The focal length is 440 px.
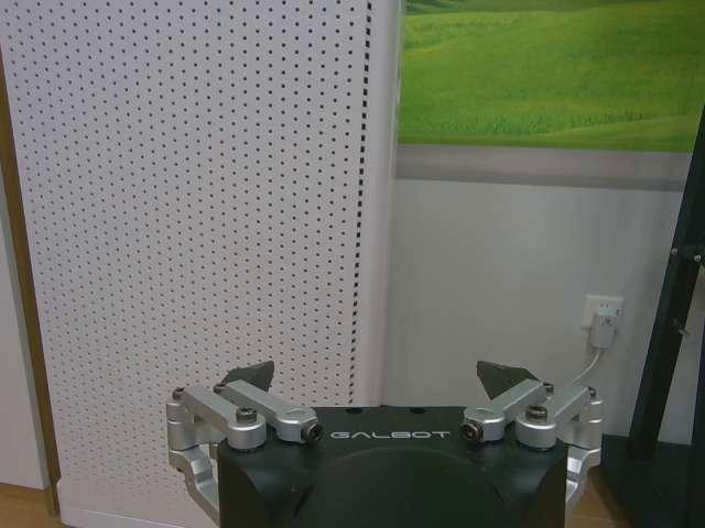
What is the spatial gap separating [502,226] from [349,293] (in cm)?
60.2

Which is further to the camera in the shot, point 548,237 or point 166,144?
point 548,237

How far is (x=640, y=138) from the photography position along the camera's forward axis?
0.953 m

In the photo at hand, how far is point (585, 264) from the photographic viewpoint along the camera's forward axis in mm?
1040

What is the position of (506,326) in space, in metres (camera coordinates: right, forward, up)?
(0.394, 1.112, -0.142)

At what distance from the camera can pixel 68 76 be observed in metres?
0.590

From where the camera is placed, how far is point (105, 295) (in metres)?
0.666

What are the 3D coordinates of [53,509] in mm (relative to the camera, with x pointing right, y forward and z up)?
(-606, 877, -485)

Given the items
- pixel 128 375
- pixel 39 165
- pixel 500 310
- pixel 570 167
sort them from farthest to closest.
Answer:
pixel 500 310 > pixel 570 167 > pixel 128 375 > pixel 39 165

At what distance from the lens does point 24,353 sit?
0.776 metres

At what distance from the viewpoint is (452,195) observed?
1.057 metres

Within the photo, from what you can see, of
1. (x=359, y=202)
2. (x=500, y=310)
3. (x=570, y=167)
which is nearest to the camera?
(x=359, y=202)

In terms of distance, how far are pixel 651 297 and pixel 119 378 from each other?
45.19 inches

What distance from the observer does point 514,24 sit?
0.944 m

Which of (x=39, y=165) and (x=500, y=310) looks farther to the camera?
(x=500, y=310)

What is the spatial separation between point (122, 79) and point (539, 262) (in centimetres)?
93.4

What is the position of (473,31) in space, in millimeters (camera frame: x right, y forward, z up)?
(270, 962, 537)

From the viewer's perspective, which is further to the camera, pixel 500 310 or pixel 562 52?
pixel 500 310

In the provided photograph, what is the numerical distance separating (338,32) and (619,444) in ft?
3.645

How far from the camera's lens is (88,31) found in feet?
1.872

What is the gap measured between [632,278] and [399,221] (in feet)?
1.883

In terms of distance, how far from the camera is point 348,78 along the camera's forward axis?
1.743ft

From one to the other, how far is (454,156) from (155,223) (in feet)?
2.292
